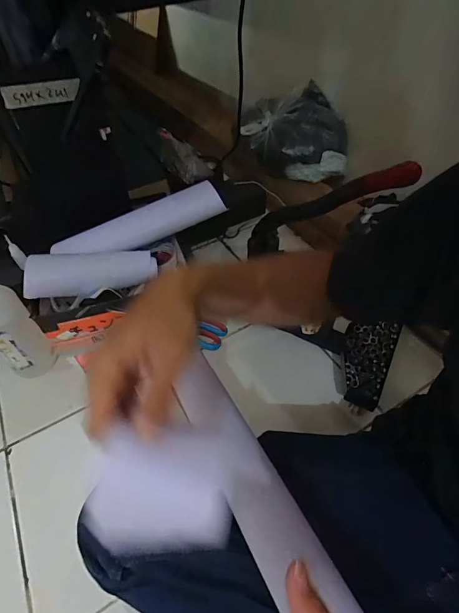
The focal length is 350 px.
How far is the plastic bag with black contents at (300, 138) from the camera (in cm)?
93.3
